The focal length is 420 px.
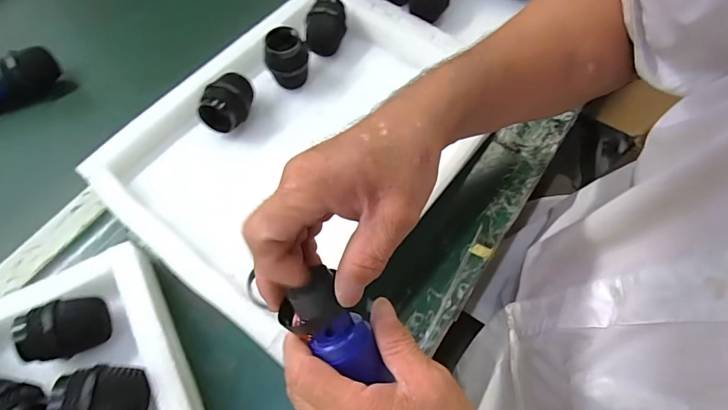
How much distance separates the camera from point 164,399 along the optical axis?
1.045 feet

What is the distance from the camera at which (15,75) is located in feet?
1.615

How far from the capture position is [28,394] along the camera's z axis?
1.022 ft

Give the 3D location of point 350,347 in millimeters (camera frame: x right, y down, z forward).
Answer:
(-8, 82, 243)

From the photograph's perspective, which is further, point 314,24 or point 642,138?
point 642,138

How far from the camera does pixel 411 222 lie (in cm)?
22.5

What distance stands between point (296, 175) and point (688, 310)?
0.740ft

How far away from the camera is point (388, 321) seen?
25.7 centimetres

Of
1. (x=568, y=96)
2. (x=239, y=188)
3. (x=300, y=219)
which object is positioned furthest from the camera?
(x=239, y=188)

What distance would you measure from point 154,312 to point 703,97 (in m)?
0.430

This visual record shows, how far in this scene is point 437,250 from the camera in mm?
411

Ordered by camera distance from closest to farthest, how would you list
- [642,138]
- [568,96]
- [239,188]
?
[568,96] < [239,188] < [642,138]

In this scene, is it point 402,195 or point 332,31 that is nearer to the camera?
point 402,195

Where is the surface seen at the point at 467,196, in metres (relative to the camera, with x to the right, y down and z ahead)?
(0.110, -0.009, 0.443)

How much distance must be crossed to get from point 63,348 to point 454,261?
1.120 ft

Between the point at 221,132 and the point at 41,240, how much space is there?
0.699 ft

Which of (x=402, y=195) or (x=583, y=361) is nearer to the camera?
(x=402, y=195)

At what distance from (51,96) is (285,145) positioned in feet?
1.066

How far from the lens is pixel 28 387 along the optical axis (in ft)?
1.047

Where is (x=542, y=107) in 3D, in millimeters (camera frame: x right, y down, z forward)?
(134, -73, 314)

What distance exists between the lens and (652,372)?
0.247 metres

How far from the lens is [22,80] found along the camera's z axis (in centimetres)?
49.8
